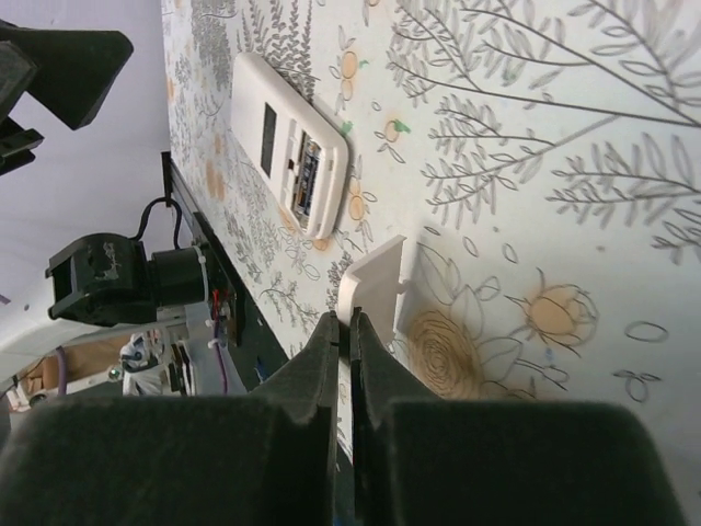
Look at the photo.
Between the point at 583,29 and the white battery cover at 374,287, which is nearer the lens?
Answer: The point at 583,29.
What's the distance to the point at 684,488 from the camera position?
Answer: Approx. 9.1 cm.
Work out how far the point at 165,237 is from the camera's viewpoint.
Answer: Approx. 75.7 cm.
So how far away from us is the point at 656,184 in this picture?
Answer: Approx. 8.7 cm.
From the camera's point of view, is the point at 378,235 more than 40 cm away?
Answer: No.
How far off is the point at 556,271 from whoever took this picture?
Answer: Approx. 11.0 cm.
